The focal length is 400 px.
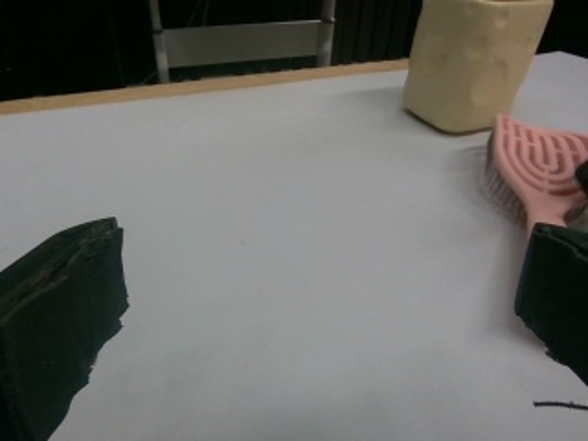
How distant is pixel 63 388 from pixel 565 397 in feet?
0.64

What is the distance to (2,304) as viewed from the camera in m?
0.06

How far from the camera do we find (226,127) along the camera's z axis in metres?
0.36

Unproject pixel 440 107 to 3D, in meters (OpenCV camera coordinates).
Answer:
(0.132, -0.102, 0.364)

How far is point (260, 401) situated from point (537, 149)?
0.844 ft

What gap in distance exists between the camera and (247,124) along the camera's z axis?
1.218ft

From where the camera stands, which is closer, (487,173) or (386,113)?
(487,173)

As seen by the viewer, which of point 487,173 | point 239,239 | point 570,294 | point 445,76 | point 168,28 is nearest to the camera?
point 570,294

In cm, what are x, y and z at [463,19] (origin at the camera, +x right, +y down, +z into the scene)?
(13.4, -15.9, 31.8)

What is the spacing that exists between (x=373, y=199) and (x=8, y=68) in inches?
67.66

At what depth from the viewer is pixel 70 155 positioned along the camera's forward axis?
0.31m

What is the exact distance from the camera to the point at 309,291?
0.21 m

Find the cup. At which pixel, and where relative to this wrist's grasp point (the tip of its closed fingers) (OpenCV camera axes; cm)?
(473, 59), offset (13.9, -13.8, 21.3)

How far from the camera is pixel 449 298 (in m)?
0.21

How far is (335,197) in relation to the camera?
28.2 cm

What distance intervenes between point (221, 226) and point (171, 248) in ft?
0.11

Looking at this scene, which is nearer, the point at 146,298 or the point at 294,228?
the point at 146,298

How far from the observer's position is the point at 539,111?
43.6 centimetres
